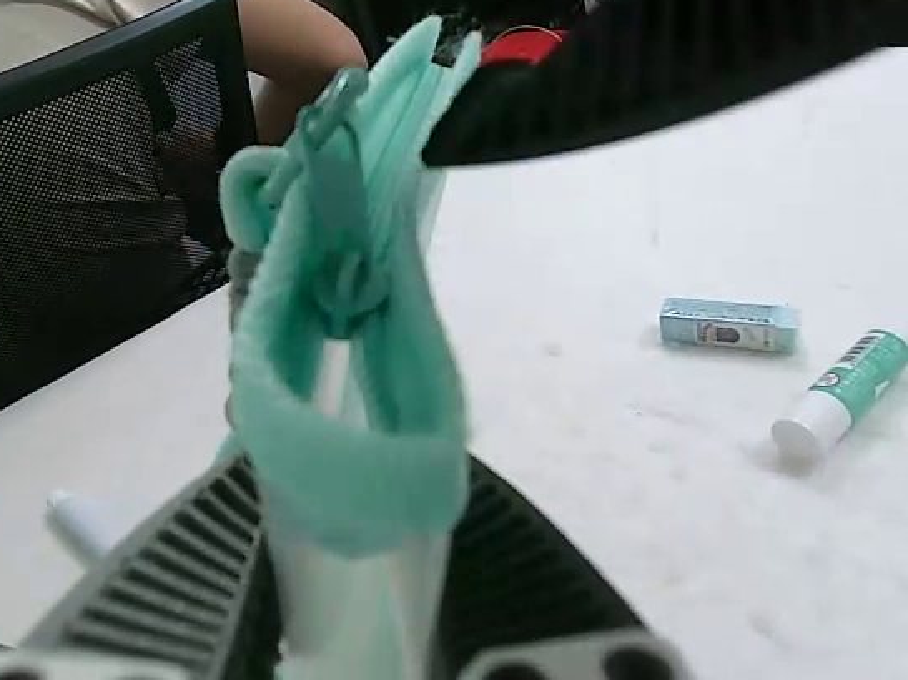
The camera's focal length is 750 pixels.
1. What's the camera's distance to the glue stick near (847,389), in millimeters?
290 millimeters
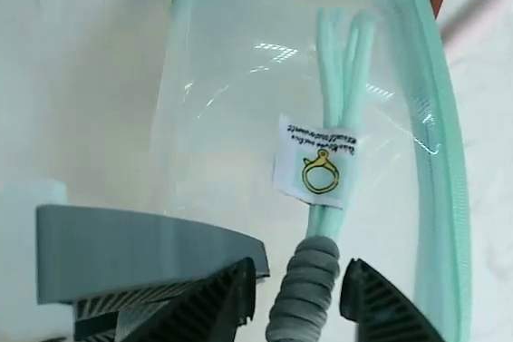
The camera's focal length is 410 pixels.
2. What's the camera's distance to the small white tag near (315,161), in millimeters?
148 millimeters
